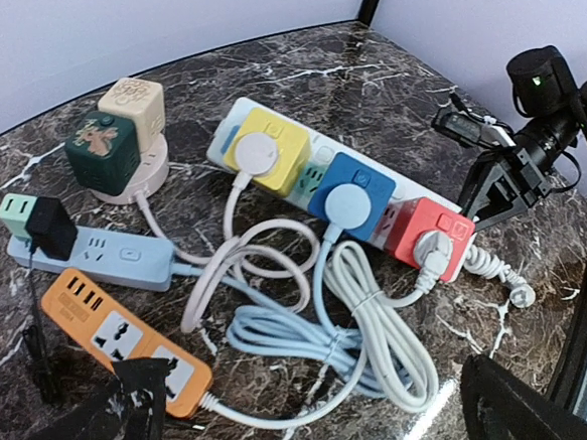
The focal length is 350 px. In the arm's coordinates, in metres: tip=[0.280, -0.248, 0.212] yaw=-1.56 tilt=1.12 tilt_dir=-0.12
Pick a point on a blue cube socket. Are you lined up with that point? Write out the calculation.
Blue cube socket: at (345, 168)
Going straight down, the gripper lands at: (260, 417)
Gap right in the picture ≈ 0.049 m
Gap up in the picture ≈ 0.188 m
Picture right, in the arm's axes = (cos(yaw), sin(yaw)) = (cos(-1.56), sin(-1.56)) = (0.011, -1.000)
Picture up, in the arm's axes = (-sin(yaw), cos(yaw)) = (1.000, 0.011)
Move = gap right × picture right + gap up × picture up = 0.049 × (0.011, -1.000) + 0.188 × (1.000, 0.011) = (0.189, -0.047) m
Target = tip + move = (0.280, -0.248) + (0.189, -0.047) = (0.469, -0.295) m
Length of the move = √(0.189² + (-0.047)²) = 0.195 m
Lined up (within 0.02 m)? 0.195 ≥ 0.02, so no
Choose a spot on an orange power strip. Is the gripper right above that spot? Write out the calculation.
Orange power strip: at (113, 334)
Going straight down, the gripper lands at: (260, 417)
Gap right in the picture ≈ -0.114 m
Gap up in the picture ≈ 0.040 m
Picture right, in the arm's axes = (cos(yaw), sin(yaw)) = (cos(-1.56), sin(-1.56)) = (0.011, -1.000)
Picture up, in the arm's axes = (-sin(yaw), cos(yaw)) = (1.000, 0.011)
Move = gap right × picture right + gap up × picture up = -0.114 × (0.011, -1.000) + 0.040 × (1.000, 0.011) = (0.039, 0.114) m
Target = tip + move = (0.280, -0.248) + (0.039, 0.114) = (0.319, -0.134) m
Length of the move = √(0.039² + 0.114²) = 0.120 m
Lined up (within 0.02 m)? 0.120 ≥ 0.02, so no
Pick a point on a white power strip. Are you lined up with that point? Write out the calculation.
White power strip: at (325, 147)
Going straight down, the gripper lands at: (260, 417)
Gap right in the picture ≈ 0.036 m
Gap up in the picture ≈ 0.228 m
Picture right, in the arm's axes = (cos(yaw), sin(yaw)) = (cos(-1.56), sin(-1.56)) = (0.011, -1.000)
Picture up, in the arm's axes = (-sin(yaw), cos(yaw)) = (1.000, 0.011)
Move = gap right × picture right + gap up × picture up = 0.036 × (0.011, -1.000) + 0.228 × (1.000, 0.011) = (0.228, -0.033) m
Target = tip + move = (0.280, -0.248) + (0.228, -0.033) = (0.508, -0.281) m
Length of the move = √(0.228² + (-0.033)²) = 0.230 m
Lined up (within 0.02 m)? 0.230 ≥ 0.02, so no
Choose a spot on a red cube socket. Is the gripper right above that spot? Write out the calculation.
Red cube socket: at (421, 215)
Going straight down, the gripper lands at: (260, 417)
Gap right in the picture ≈ 0.118 m
Gap up in the picture ≈ 0.155 m
Picture right, in the arm's axes = (cos(yaw), sin(yaw)) = (cos(-1.56), sin(-1.56)) = (0.011, -1.000)
Picture up, in the arm's axes = (-sin(yaw), cos(yaw)) = (1.000, 0.011)
Move = gap right × picture right + gap up × picture up = 0.118 × (0.011, -1.000) + 0.155 × (1.000, 0.011) = (0.156, -0.116) m
Target = tip + move = (0.280, -0.248) + (0.156, -0.116) = (0.436, -0.364) m
Length of the move = √(0.156² + (-0.116)²) = 0.194 m
Lined up (within 0.02 m)? 0.194 ≥ 0.02, so no
